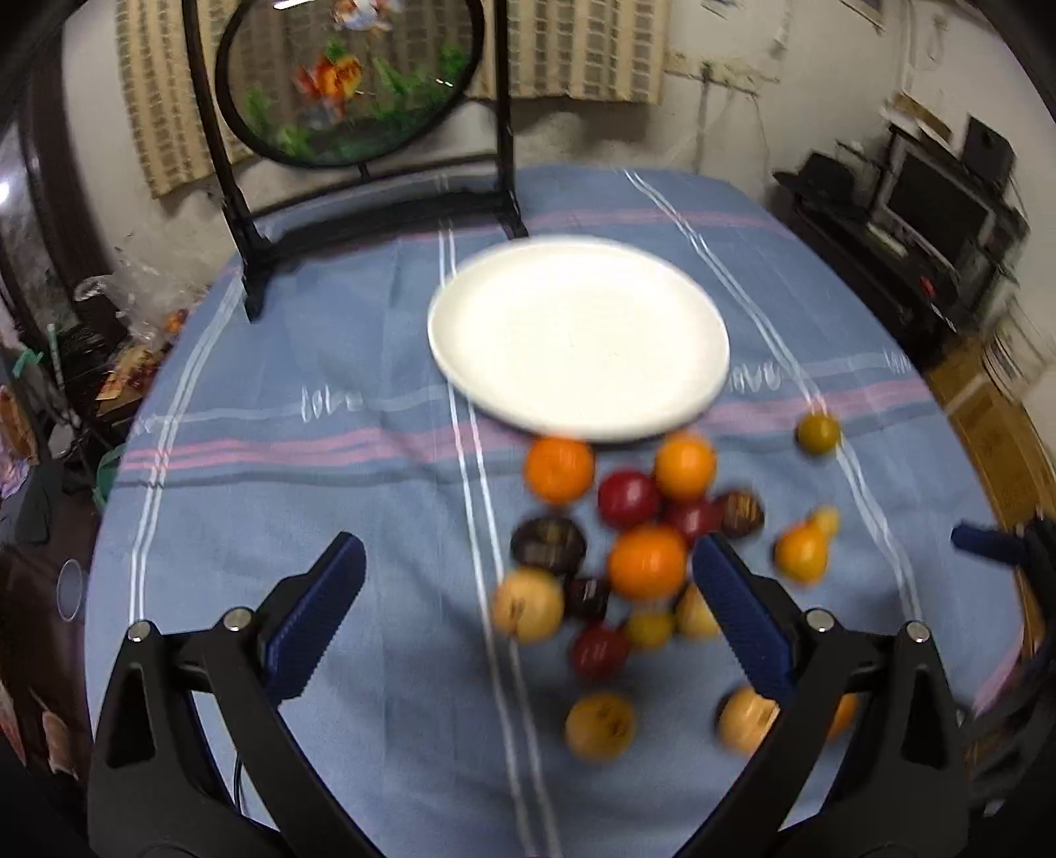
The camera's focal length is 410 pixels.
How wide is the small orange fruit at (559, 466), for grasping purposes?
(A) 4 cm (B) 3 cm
(A) 4 cm
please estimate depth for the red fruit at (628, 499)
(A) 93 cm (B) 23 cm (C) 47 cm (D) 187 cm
(B) 23 cm
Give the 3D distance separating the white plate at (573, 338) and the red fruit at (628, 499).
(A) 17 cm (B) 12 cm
(A) 17 cm
